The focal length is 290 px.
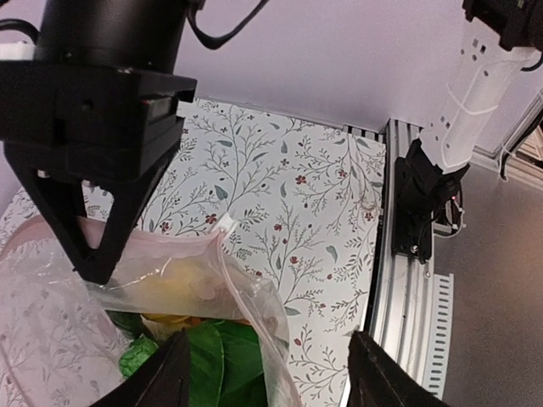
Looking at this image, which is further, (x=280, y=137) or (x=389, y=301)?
(x=280, y=137)

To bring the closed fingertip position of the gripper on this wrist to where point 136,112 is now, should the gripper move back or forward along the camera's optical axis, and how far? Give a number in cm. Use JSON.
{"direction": "back", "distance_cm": 2.9}

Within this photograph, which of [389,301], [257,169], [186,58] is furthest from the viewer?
[186,58]

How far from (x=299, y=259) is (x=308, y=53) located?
0.384 metres

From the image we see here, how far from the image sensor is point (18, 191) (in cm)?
46.1

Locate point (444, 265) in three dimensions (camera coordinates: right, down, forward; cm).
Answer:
(28.3, 10.7, 40.1)

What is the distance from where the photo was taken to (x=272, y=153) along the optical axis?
51.4cm

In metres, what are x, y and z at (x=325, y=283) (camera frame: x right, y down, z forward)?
(0.079, 0.118, 0.390)

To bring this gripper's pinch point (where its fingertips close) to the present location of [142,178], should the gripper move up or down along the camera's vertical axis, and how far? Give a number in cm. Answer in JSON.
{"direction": "up", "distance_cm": 5.9}

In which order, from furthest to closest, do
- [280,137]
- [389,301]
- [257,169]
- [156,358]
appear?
1. [280,137]
2. [257,169]
3. [389,301]
4. [156,358]

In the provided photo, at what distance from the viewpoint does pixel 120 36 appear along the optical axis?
68 millimetres

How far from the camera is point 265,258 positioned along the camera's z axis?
0.409 meters

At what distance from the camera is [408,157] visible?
0.377 meters

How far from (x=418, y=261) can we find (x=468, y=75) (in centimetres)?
28.9

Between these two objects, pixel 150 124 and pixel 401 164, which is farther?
pixel 401 164

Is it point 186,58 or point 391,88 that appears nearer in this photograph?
point 391,88

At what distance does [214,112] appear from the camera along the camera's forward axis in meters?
0.575

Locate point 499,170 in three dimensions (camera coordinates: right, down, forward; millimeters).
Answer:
(526, -66, 515)

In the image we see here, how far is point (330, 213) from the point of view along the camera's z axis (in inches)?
17.75

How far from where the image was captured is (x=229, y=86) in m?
0.618

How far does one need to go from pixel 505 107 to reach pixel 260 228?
559 millimetres

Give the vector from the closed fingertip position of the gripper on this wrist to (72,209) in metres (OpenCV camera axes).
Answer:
(-0.089, -0.048, 0.016)

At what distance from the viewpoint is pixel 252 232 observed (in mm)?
431

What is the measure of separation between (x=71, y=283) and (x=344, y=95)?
620 mm

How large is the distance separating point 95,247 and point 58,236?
0.019 metres

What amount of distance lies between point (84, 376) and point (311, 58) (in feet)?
2.182

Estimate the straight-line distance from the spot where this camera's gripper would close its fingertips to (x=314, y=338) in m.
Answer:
0.293
